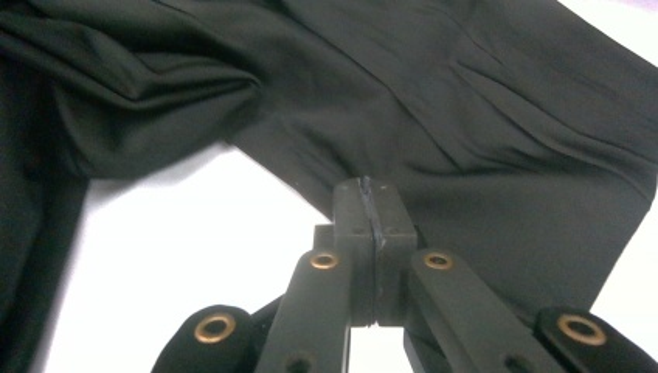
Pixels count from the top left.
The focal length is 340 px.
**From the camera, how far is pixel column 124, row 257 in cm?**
10.2 cm

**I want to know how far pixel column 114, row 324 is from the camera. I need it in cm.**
9.4 cm

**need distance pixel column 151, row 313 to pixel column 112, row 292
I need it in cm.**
1.3 cm

